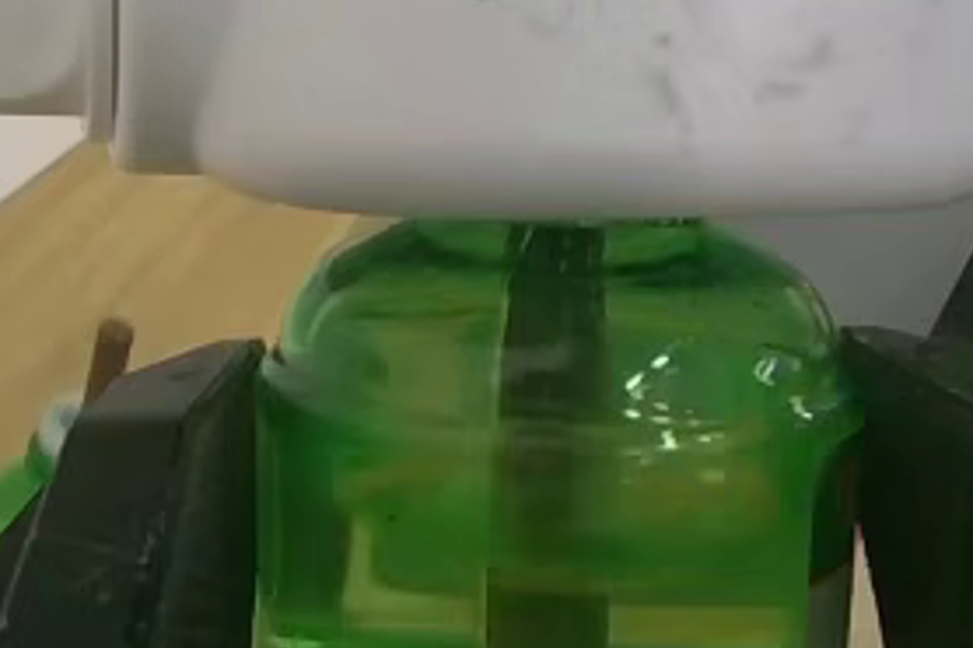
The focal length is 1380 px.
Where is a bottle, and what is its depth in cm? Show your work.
Location: (558, 446)
Opposite edges: (262, 517), (853, 524)
Span in pixels = √((853 − 262)² + (524 − 517)²) = 591 px
Actual span ≈ 3.8 cm
Depth = focal length × actual span ÷ span in pixels = 1380 × 3.8 ÷ 591 = 8.9 cm
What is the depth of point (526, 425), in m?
0.083
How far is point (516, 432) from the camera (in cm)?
8.3
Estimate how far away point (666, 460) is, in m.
0.083
